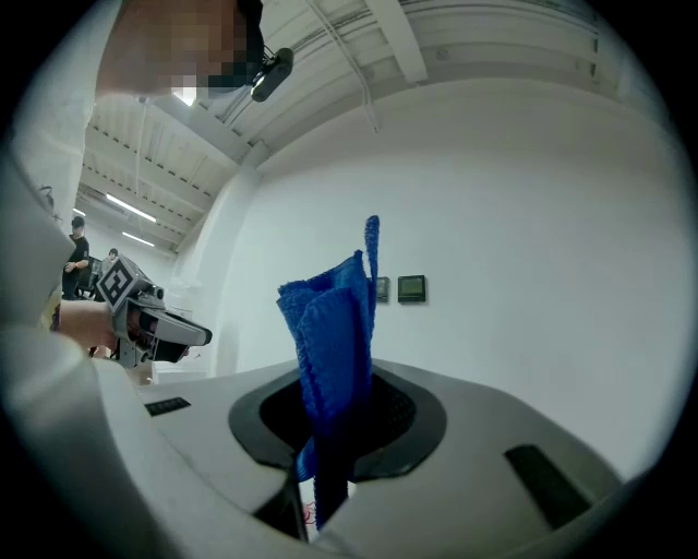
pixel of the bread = Not found.
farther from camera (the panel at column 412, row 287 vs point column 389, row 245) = Point column 389, row 245.
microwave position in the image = Microwave not visible.
